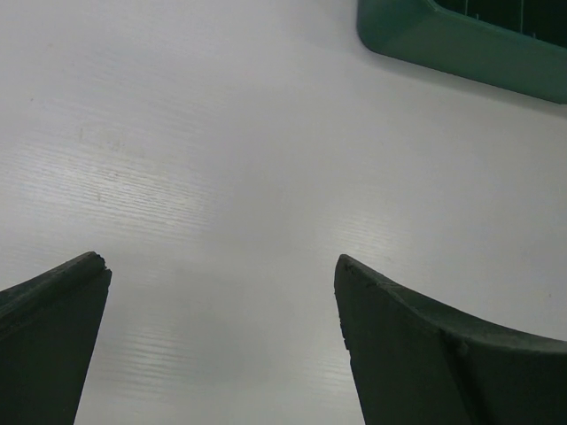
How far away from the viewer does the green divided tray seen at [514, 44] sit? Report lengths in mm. approx. 303 mm
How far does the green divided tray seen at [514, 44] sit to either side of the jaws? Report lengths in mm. 228 mm to the right
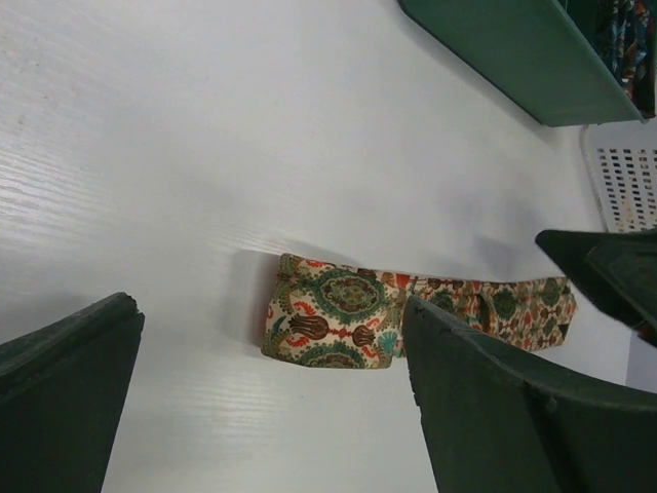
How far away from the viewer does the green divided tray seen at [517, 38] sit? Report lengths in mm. approx. 302 mm
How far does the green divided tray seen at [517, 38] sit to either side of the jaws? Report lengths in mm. 163 mm to the right
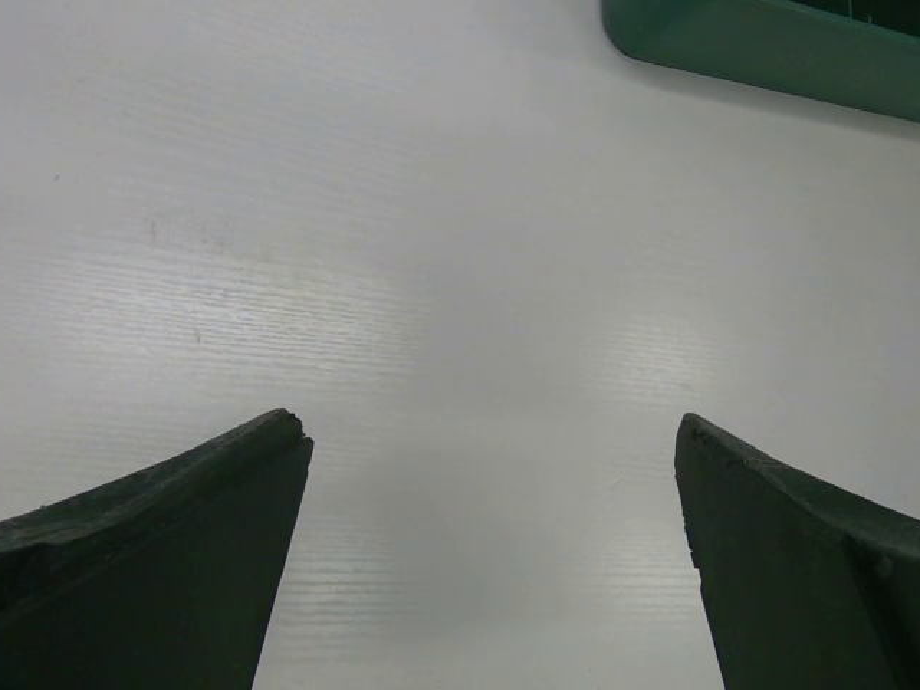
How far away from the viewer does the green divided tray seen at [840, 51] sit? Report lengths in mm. approx. 336 mm
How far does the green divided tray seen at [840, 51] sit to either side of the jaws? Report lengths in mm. 183 mm to the right
